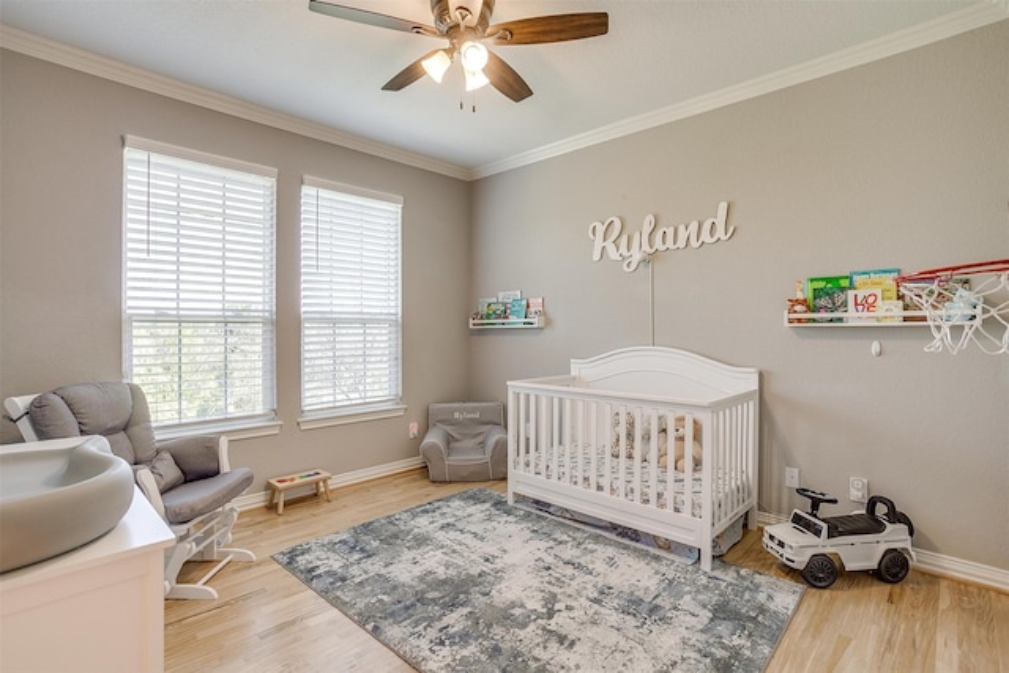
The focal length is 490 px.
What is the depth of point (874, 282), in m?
2.43
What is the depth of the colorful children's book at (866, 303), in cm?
244.8
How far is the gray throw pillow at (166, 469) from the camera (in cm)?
241.4
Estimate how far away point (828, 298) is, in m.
2.58
